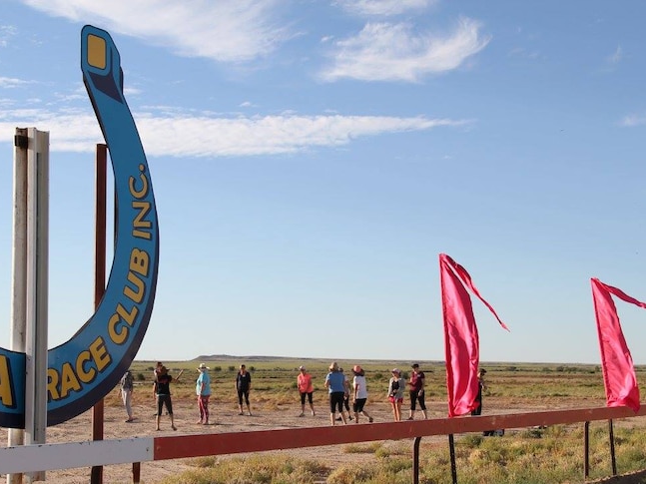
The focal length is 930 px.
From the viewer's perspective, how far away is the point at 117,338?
6916 millimetres

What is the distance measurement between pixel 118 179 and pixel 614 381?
862cm

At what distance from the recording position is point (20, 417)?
6.19 meters

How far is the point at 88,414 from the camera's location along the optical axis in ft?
90.2

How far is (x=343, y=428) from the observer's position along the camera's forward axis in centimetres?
825

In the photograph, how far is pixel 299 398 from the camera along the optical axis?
4005 cm

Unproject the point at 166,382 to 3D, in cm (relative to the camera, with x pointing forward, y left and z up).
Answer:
(1992, 338, -304)

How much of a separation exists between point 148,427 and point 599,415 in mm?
13224

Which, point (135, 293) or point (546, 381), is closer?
point (135, 293)

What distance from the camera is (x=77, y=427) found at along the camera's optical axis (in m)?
23.3

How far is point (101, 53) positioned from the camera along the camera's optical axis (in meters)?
6.95

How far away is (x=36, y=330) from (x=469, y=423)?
5.24 metres

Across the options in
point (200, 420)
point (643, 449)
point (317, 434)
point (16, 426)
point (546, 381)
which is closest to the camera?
point (16, 426)

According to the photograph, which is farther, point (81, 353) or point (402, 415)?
point (402, 415)

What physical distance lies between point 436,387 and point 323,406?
25.1 meters

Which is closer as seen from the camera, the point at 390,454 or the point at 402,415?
the point at 390,454

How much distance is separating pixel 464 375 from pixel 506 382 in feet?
219

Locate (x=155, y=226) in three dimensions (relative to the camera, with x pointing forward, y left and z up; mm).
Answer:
(7206, 1309, 125)

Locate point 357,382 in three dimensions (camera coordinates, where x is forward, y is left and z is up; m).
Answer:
(21.28, -0.80, -3.22)

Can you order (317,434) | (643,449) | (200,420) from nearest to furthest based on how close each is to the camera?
(317,434)
(643,449)
(200,420)

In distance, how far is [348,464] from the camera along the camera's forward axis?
1488cm

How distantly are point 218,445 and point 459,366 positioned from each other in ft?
13.0

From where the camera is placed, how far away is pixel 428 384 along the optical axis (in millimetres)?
65131
